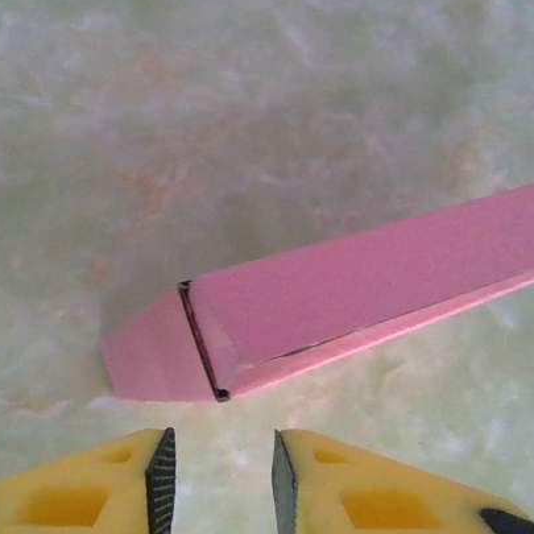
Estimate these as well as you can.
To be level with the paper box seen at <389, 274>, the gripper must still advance 4.6cm.
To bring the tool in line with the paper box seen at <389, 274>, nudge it right.
